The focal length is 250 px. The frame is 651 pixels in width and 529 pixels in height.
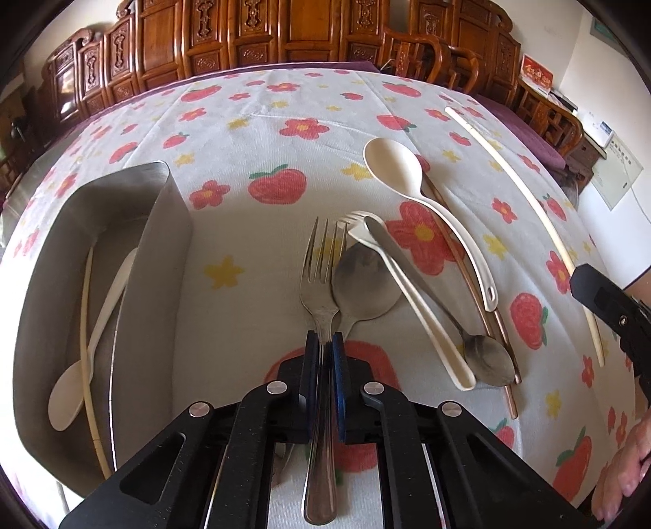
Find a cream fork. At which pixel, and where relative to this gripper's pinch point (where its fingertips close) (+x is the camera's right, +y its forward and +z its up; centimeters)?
(407,293), offset (5.2, 2.0, 2.4)

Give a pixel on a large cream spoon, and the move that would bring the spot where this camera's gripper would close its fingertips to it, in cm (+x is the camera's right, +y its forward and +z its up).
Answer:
(397, 169), offset (6.4, 7.1, 13.0)

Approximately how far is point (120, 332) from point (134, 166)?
0.418ft

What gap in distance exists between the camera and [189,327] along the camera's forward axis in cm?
13.5

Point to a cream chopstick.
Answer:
[84,326]

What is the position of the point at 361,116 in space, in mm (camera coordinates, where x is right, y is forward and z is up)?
(48, 275, 208)

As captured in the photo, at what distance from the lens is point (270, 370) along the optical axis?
12.8 cm

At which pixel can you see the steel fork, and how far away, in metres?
(322, 285), 0.152 metres

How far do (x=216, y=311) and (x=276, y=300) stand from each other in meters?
0.038

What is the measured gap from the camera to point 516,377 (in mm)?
128

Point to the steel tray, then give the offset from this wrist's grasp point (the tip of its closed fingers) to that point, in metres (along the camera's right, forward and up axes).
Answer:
(163, 261), offset (-0.092, -0.009, 0.044)

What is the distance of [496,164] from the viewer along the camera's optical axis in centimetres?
26.1

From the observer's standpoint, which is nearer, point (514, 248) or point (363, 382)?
point (363, 382)

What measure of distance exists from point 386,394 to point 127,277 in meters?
0.175

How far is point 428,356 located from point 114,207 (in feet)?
0.872

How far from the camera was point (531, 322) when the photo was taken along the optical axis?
150mm

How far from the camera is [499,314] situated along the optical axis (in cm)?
15.1

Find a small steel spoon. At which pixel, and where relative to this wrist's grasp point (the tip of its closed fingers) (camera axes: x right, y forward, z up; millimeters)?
[484,358], offset (104, 2, -18)

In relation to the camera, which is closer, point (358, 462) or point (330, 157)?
point (358, 462)

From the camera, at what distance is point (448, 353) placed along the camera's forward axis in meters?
0.136

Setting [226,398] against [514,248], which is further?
[514,248]

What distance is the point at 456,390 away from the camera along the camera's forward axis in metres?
0.126

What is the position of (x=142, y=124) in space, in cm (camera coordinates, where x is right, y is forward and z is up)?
(-30.5, 27.4, 25.5)
